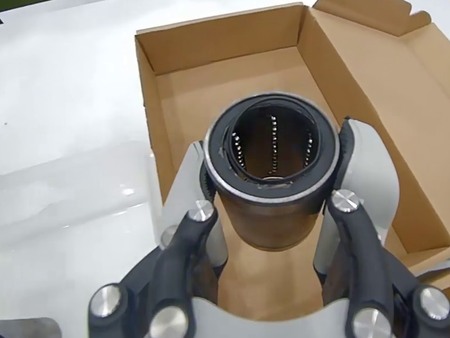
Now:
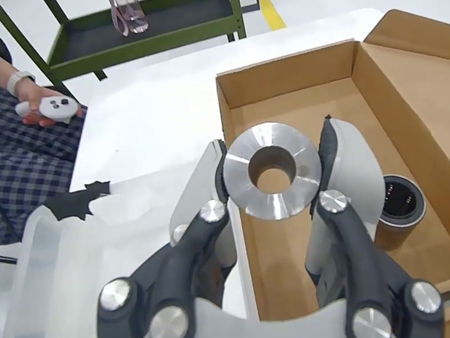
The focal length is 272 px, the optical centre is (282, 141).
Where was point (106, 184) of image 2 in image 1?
out of view
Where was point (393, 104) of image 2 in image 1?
[341, 81]
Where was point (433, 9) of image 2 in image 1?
out of view
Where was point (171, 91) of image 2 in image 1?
[78, 47]
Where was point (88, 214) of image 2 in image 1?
out of view
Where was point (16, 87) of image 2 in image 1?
out of view
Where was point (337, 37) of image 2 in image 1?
out of view
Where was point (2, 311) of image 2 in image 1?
out of view
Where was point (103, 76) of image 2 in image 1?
out of view
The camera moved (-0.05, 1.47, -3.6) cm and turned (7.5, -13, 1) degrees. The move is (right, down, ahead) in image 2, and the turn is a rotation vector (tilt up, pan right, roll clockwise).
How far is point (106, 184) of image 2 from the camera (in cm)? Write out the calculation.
Match in image 1: out of view, so can't triangulate
Depth by eye ≈ 25.1 cm
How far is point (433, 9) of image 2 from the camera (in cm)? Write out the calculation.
Match in image 1: out of view, so can't triangulate
Depth by eye ≈ 168.9 cm
